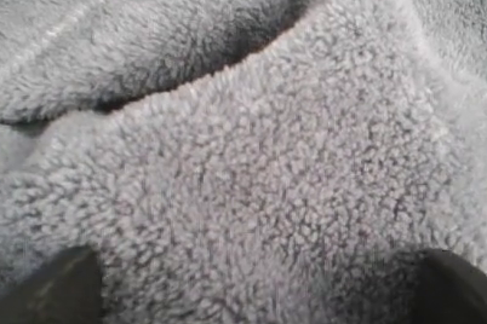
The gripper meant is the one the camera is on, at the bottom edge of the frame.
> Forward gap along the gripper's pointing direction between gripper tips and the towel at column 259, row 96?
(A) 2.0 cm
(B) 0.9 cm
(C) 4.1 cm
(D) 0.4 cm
(A)
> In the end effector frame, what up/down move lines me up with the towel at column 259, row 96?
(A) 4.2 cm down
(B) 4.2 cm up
(B)
